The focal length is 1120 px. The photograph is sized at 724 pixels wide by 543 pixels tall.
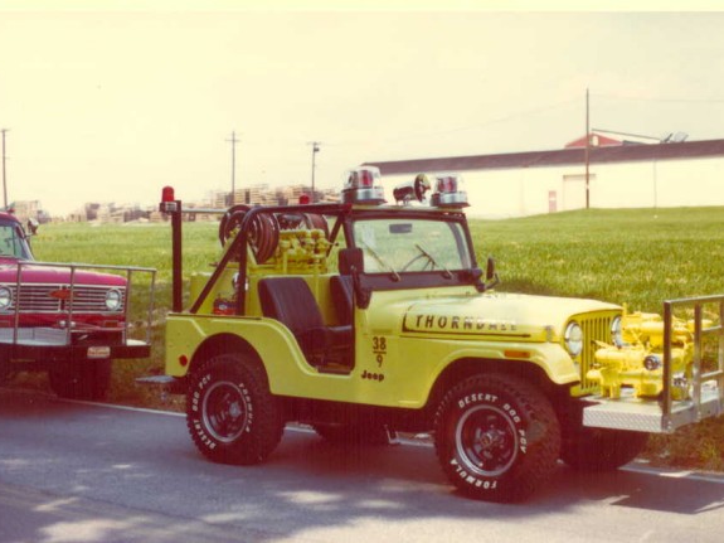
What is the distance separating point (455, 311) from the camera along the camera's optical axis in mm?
7013

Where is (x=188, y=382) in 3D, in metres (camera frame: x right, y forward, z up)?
(-1.28, 8.26, -0.82)

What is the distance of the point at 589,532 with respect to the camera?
243 inches

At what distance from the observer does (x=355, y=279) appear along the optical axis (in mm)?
7332

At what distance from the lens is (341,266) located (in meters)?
7.30

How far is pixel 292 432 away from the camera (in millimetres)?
9276

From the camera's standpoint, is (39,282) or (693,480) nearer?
(693,480)

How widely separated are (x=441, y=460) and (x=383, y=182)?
85.0 inches

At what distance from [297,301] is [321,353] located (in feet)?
1.43

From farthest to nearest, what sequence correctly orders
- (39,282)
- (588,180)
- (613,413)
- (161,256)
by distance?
1. (588,180)
2. (161,256)
3. (39,282)
4. (613,413)

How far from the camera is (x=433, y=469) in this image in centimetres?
780

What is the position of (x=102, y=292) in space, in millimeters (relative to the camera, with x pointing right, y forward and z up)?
(-2486, 10731, -205)

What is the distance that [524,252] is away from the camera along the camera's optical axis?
1354 centimetres

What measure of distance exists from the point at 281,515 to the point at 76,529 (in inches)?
46.0

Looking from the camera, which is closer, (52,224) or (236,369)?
(236,369)

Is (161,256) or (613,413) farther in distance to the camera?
(161,256)

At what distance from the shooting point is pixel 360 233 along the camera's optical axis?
25.1 ft

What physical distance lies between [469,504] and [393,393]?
86 cm

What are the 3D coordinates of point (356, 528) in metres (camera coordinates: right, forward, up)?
(-0.03, 6.32, -1.45)

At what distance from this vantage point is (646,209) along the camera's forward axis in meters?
15.5

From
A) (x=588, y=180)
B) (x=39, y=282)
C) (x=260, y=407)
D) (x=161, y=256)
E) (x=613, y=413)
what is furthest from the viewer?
(x=588, y=180)

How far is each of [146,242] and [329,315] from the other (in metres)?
5.42

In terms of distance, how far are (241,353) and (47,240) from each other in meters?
4.56
